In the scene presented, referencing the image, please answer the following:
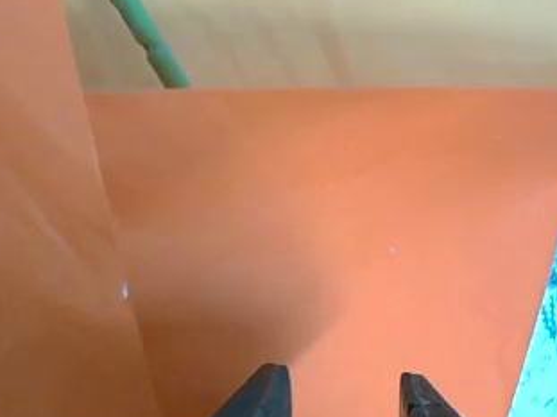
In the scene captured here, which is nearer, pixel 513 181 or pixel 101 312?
pixel 101 312

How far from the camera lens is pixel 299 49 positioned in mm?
188

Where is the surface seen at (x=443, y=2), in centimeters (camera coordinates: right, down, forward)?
(5.3, -6.5, 22.9)

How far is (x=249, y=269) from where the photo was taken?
168 millimetres

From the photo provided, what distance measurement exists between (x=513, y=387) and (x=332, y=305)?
0.10 metres

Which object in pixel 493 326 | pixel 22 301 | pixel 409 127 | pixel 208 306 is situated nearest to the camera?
pixel 22 301

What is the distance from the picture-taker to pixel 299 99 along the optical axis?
18.4 centimetres

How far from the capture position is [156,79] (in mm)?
160

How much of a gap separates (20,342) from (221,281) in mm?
47

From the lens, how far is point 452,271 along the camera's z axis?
0.22 m

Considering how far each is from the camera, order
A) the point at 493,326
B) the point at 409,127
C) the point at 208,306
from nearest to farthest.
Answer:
1. the point at 208,306
2. the point at 409,127
3. the point at 493,326

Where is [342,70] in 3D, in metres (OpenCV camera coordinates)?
(0.018, -0.037, 0.197)

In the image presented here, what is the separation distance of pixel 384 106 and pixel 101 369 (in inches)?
4.34

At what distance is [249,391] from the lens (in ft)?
0.41

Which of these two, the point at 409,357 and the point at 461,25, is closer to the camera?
the point at 409,357

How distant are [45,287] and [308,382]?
0.07 meters

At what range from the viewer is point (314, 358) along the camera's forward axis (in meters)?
0.18

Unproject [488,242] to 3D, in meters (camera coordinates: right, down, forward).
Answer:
(0.071, 0.011, 0.232)

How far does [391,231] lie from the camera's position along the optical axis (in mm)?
201

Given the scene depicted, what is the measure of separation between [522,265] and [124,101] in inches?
6.19

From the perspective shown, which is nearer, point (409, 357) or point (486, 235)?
point (409, 357)

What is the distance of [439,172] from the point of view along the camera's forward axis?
0.713 feet
